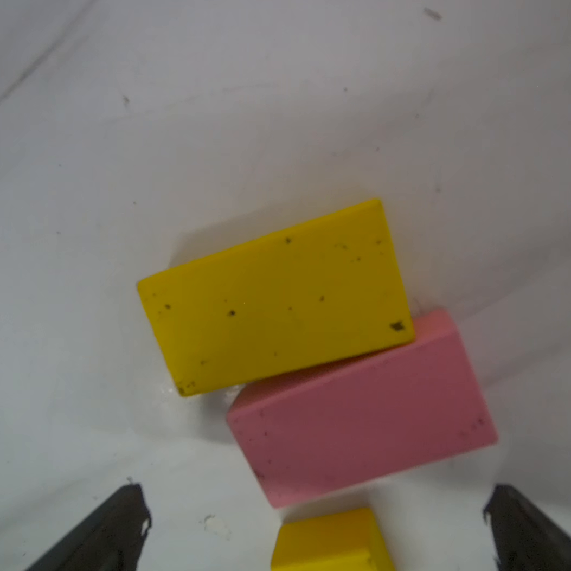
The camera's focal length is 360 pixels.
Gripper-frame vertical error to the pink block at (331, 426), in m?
0.022m up
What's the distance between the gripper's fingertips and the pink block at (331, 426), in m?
0.023m
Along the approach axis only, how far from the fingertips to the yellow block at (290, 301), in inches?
0.5in
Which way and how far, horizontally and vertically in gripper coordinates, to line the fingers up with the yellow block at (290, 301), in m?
0.006m to the left and 0.051m up
